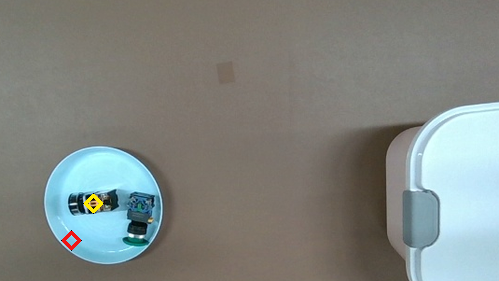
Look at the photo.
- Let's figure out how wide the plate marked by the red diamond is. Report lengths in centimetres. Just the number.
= 18.5
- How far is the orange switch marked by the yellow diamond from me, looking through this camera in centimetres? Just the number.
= 53.9
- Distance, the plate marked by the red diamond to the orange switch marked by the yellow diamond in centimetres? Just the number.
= 9.2
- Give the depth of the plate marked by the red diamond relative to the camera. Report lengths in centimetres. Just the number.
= 58.3
